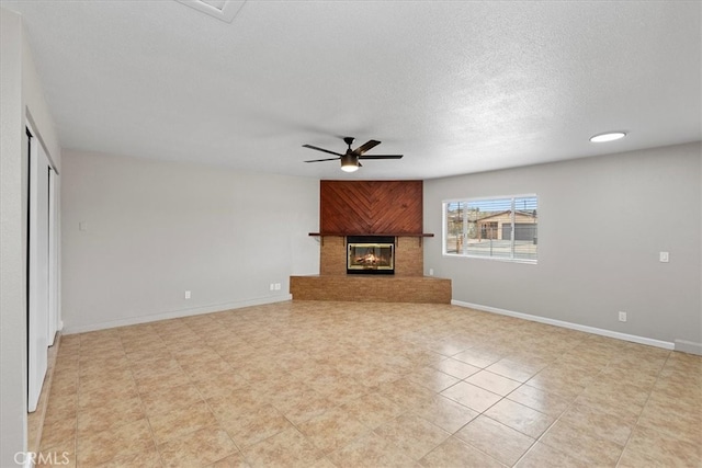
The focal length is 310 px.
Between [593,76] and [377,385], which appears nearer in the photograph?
[593,76]

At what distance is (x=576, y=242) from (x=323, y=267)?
14.8ft

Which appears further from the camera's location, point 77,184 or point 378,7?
point 77,184

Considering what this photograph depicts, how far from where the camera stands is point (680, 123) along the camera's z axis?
2.99 meters

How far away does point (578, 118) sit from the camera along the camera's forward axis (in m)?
2.89

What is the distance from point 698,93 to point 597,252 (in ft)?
8.20

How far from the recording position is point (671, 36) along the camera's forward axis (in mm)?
1676

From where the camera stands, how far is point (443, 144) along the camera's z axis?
3791 millimetres

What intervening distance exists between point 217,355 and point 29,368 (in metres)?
1.57

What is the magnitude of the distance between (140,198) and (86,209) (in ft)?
2.18

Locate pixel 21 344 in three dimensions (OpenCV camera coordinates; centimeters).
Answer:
(-172, 58, 161)

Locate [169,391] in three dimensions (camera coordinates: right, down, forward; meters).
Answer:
(-1.60, 1.39, 2.71)

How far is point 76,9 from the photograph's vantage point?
59.7 inches

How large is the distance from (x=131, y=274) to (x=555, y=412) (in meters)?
5.42

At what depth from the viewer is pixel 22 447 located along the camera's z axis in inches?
62.6

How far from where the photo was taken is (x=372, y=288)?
618cm

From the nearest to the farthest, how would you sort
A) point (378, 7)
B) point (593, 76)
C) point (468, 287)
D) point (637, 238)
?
point (378, 7), point (593, 76), point (637, 238), point (468, 287)

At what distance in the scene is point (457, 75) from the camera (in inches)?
81.8

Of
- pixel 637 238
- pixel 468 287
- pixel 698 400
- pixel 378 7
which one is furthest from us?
pixel 468 287

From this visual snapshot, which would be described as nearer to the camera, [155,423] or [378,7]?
[378,7]

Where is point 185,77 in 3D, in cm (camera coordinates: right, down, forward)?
(-117, -111, 218)

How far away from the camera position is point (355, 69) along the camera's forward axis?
204 centimetres

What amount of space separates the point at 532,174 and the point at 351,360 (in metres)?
4.04
